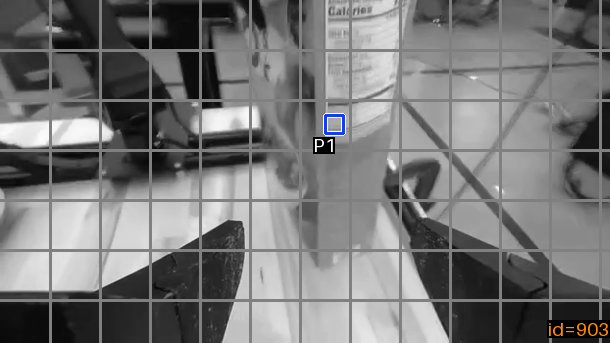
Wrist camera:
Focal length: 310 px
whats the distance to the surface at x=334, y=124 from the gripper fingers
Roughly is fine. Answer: approx. 0.13 m
